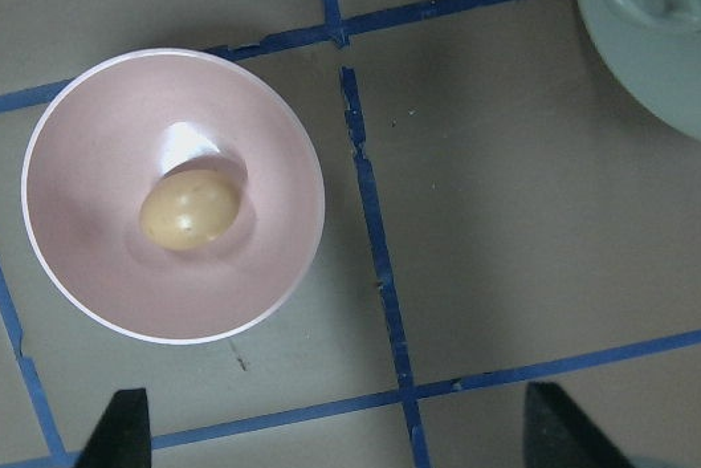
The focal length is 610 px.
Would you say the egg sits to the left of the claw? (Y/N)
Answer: Y
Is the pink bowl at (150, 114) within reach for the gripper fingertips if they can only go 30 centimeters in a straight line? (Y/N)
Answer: Y
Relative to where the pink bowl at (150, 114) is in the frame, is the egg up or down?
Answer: down
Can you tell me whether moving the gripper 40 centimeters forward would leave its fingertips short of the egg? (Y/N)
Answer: N
